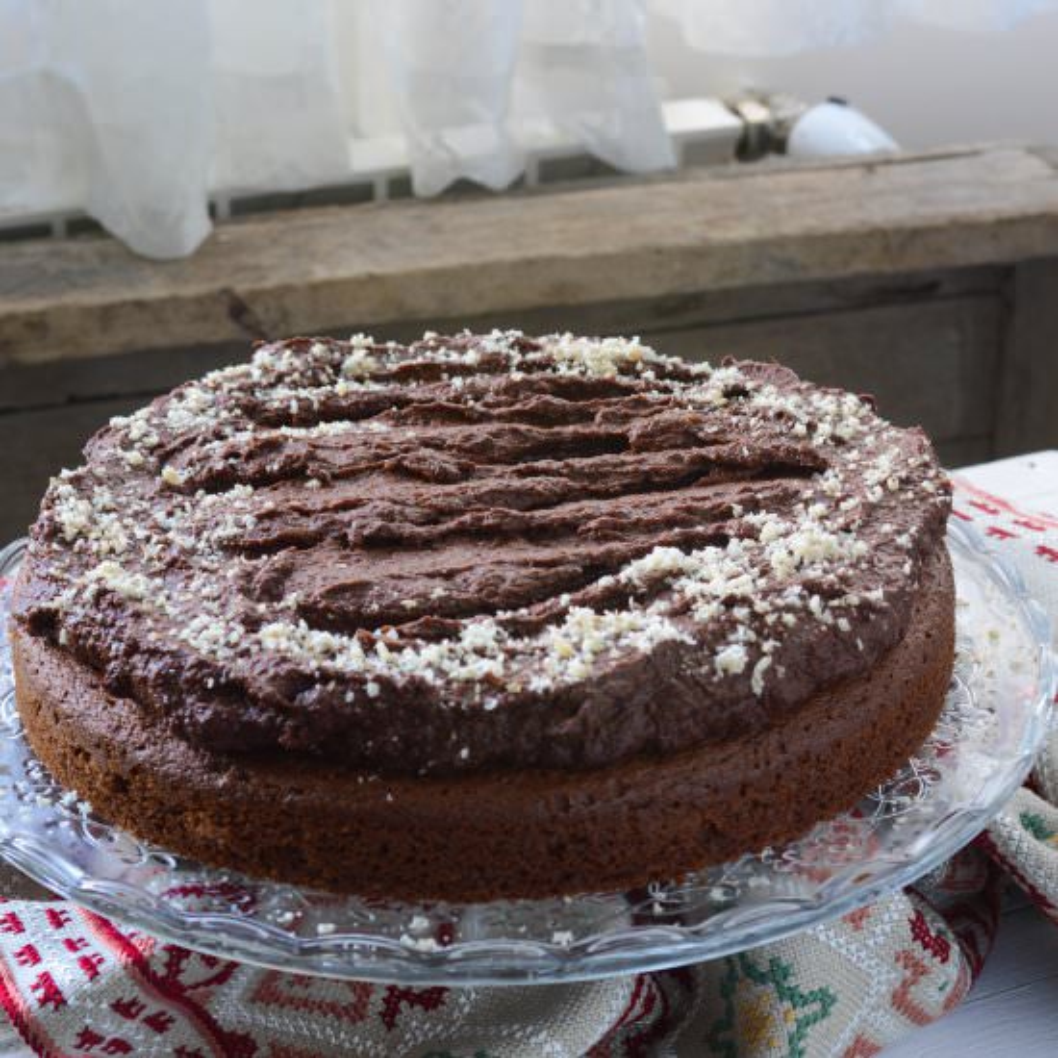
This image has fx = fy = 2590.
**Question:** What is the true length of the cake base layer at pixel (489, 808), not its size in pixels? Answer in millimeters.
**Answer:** I'd say 219 mm.

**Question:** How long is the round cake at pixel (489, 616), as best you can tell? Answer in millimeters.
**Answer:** I'd put the round cake at pixel (489, 616) at 247 mm.

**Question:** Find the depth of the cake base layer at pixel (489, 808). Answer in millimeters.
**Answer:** Depth: 639 mm.

